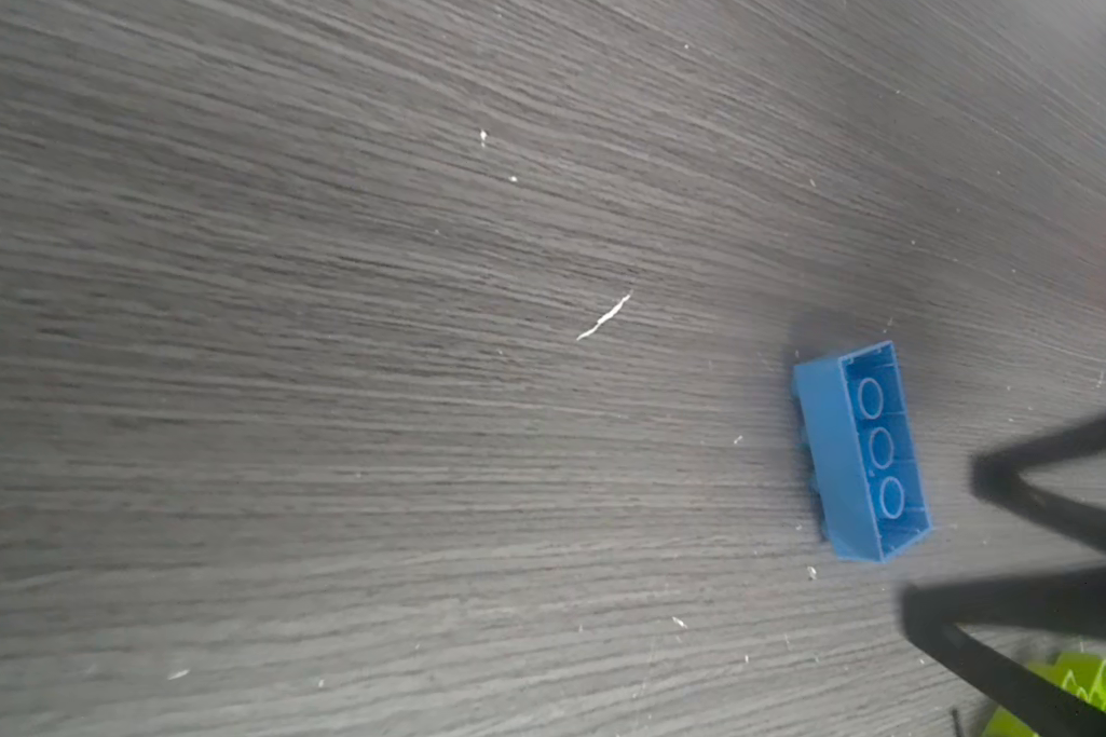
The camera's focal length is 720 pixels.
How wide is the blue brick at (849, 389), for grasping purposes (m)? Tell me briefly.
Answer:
Side to side, the width of the blue brick at (849, 389) is about 0.033 metres.
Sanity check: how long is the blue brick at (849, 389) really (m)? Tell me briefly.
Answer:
Along its longest axis, the blue brick at (849, 389) measures 0.064 metres.
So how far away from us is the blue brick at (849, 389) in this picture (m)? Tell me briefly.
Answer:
From the viewpoint of this photo, the blue brick at (849, 389) is 0.233 metres away.
